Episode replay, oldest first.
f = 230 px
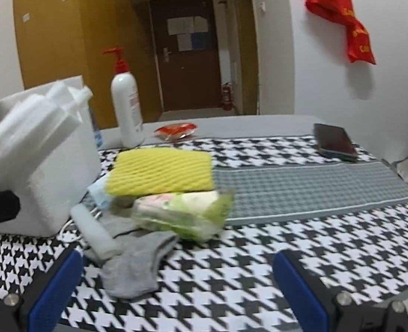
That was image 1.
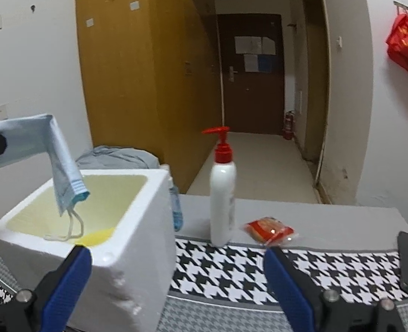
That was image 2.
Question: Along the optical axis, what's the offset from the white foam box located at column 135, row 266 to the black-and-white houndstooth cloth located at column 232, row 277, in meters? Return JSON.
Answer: {"result_m": 0.139}

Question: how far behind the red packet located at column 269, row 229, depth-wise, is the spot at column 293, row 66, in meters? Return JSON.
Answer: {"result_m": 2.874}

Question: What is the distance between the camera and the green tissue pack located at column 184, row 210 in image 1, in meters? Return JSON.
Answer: {"result_m": 0.196}

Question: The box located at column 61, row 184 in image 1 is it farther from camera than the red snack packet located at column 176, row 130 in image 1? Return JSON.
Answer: {"result": false}

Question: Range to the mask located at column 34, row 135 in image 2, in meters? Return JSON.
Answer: {"result_m": 0.166}

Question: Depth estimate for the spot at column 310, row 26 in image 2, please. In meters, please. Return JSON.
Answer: {"result_m": 2.045}

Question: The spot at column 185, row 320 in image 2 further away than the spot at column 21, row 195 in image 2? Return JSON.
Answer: {"result": false}

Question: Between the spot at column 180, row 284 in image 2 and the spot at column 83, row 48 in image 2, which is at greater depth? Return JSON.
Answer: {"result": "spot at column 83, row 48 in image 2"}

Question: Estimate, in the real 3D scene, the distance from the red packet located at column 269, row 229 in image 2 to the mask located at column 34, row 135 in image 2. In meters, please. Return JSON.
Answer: {"result_m": 0.373}

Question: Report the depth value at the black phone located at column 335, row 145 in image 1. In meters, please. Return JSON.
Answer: {"result_m": 0.362}

